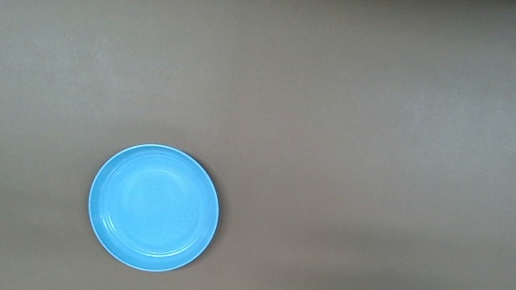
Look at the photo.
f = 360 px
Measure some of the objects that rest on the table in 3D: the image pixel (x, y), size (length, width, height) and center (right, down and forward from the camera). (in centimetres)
- blue plate: [152, 207], [19.4, 19.4, 1.7], [-16.1, 9.9, 54.7] cm

